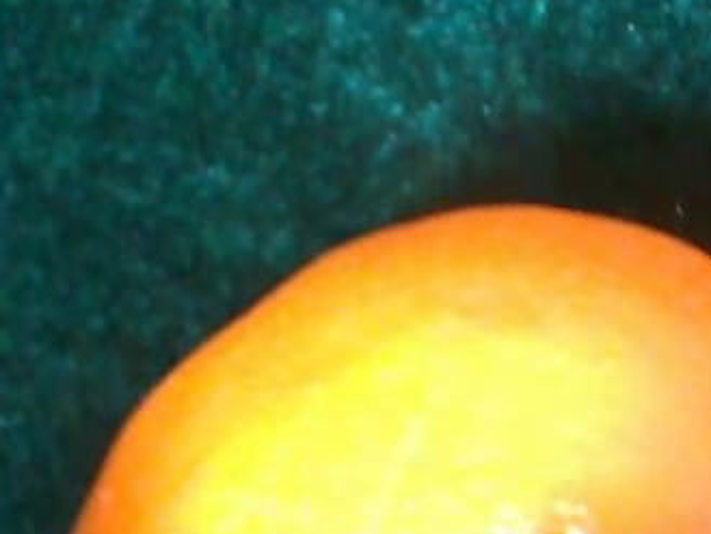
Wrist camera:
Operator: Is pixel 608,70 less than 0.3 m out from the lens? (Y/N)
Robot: Y
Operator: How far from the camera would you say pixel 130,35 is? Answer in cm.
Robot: Approximately 15.0 cm.
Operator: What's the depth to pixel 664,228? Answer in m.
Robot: About 0.138 m from the camera.
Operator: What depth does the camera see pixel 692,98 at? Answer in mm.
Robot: Approximately 139 mm.
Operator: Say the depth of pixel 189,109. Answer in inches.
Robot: Depth: 5.8 in.
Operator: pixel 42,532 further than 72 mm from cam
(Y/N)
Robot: Y
